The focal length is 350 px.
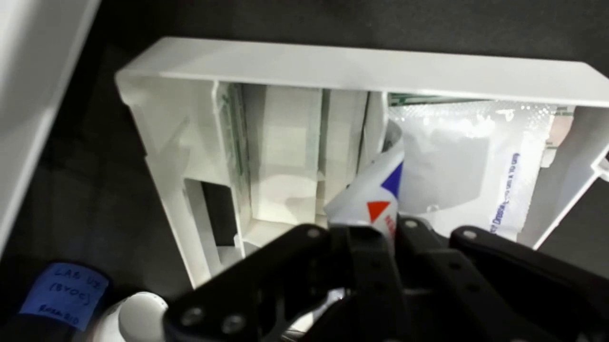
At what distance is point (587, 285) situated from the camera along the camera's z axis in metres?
0.095

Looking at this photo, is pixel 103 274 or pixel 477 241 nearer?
pixel 477 241

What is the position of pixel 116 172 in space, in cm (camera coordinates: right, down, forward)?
(-12.7, 0.0, 23.5)

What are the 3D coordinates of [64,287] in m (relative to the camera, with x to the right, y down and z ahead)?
(-0.202, 0.098, 0.293)

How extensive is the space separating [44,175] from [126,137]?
0.081 m

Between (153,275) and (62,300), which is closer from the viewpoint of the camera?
(62,300)

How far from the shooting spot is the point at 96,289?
12.14 inches

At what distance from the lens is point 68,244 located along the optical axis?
300 millimetres

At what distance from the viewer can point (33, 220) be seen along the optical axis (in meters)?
0.279

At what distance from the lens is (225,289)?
91 millimetres

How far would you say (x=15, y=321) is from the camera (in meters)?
0.271

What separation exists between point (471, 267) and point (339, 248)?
0.042 metres

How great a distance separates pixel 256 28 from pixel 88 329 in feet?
0.941

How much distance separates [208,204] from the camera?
24.3 cm

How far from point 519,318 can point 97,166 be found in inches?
9.66

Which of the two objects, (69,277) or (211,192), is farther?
(69,277)

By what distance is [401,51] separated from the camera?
0.539 ft

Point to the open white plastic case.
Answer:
[351,62]
